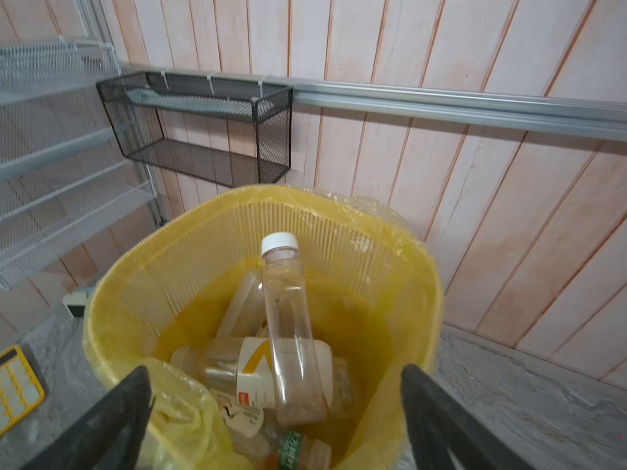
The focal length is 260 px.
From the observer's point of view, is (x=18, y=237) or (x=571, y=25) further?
(x=18, y=237)

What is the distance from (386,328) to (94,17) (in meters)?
0.745

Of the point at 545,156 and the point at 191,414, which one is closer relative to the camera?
the point at 191,414

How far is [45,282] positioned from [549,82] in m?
0.951

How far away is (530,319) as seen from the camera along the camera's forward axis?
528mm

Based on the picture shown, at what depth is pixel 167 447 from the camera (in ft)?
0.397

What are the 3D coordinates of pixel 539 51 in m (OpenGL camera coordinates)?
(0.259, 0.201, -0.347)

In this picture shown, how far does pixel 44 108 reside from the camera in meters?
0.434

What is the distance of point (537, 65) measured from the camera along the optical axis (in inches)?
13.91

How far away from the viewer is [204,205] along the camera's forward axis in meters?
0.286

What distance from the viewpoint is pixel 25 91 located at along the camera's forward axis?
1.137 ft

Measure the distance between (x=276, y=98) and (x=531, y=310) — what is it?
0.545m

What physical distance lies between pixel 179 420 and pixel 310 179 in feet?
1.475

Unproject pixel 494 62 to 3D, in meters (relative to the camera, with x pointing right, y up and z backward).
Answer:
(0.221, 0.203, -0.363)

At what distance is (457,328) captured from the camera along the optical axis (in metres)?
0.581

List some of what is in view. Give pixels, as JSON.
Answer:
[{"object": "clear white-capped bottle", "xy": [287, 317]}]

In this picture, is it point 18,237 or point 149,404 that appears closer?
point 149,404

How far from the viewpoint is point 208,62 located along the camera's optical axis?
0.472 m
